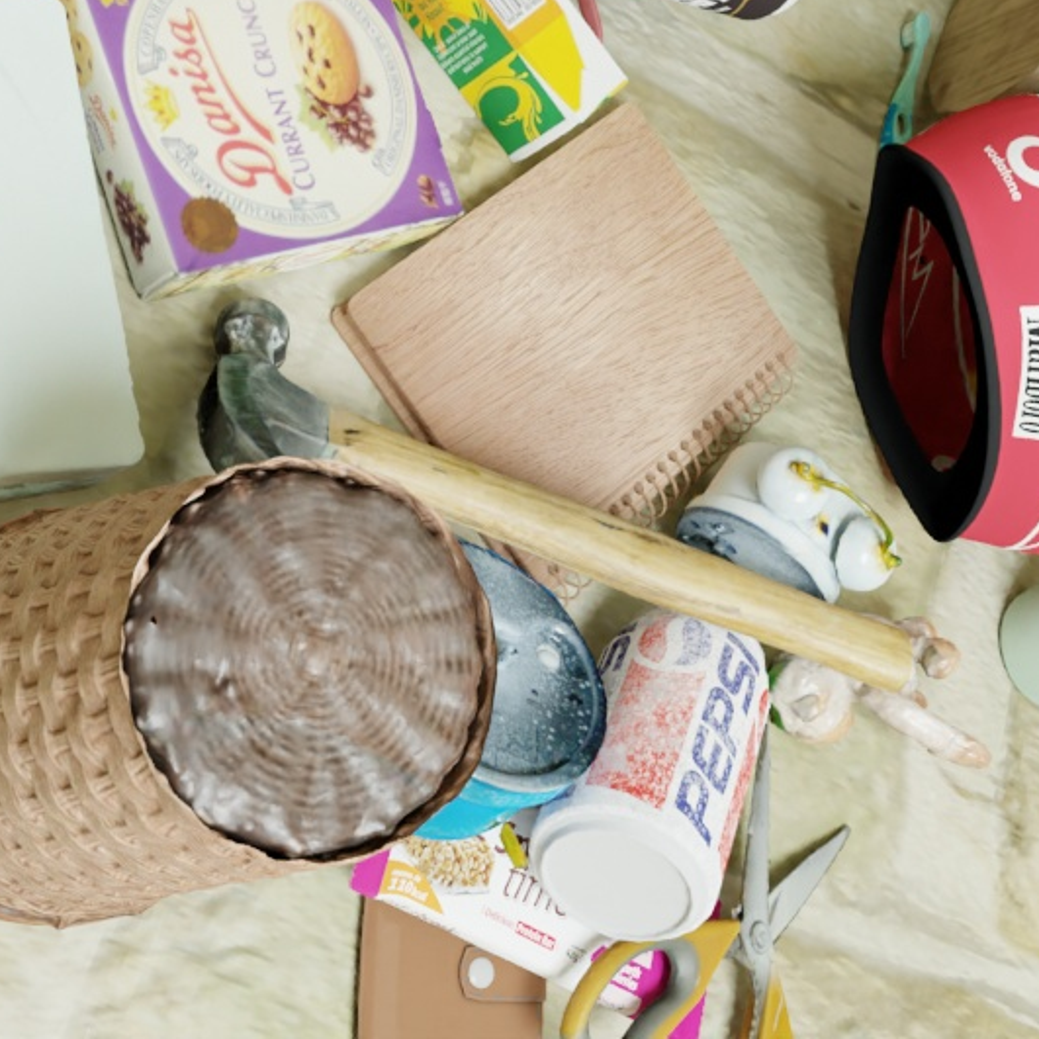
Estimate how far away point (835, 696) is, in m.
0.827
